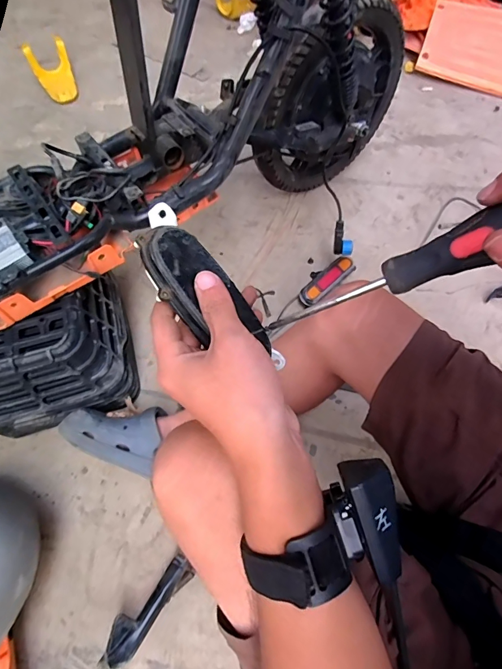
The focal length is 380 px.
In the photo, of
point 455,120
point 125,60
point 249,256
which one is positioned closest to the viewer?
point 125,60

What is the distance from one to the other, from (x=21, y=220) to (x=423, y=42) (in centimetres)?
123.4

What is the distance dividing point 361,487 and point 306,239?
729 mm

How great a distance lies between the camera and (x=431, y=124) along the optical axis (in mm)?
1060

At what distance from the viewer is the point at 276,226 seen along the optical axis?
2.983ft

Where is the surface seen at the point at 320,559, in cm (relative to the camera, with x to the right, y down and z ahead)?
(3.8, 12.2, 20.8)

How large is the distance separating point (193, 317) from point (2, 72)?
1.351 m

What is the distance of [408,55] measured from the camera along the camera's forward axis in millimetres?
1138

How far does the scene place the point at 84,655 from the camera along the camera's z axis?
58.0cm

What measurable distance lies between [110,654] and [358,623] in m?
0.493

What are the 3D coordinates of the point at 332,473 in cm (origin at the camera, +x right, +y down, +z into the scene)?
(14.4, 24.4, 67.6)

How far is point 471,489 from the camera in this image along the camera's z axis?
1.228 feet

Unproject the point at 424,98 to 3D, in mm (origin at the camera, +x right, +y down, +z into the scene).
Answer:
(500, -680, 1104)

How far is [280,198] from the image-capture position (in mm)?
936

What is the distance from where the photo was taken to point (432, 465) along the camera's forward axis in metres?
0.400

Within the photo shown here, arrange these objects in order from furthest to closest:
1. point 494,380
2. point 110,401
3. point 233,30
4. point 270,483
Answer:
point 233,30, point 110,401, point 494,380, point 270,483

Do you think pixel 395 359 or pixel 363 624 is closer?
pixel 363 624

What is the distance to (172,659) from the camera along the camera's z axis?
1.893 ft

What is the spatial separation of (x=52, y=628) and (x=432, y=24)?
65.86 inches

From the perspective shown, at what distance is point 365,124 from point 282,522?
78.5cm

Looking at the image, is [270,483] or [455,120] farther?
[455,120]

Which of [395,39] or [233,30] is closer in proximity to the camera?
[395,39]

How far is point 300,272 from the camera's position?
33.83 inches
